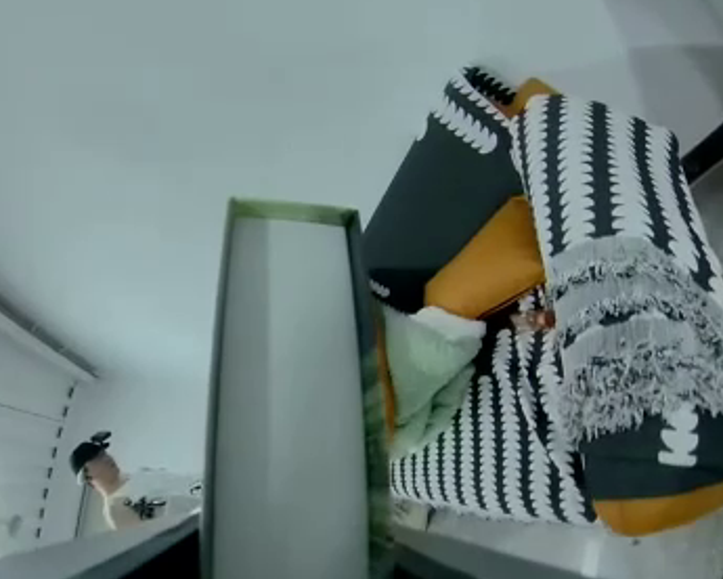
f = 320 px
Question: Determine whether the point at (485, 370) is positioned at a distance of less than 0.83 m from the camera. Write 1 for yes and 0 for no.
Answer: 1

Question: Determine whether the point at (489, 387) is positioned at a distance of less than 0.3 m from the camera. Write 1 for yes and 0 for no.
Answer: 0

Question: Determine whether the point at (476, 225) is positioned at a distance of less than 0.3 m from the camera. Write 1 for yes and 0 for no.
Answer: 0

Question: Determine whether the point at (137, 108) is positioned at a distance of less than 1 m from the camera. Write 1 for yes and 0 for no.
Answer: 1

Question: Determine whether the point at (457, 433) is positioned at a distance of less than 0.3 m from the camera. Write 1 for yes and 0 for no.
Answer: 0

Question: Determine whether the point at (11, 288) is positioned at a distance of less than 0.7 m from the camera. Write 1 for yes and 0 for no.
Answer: 0

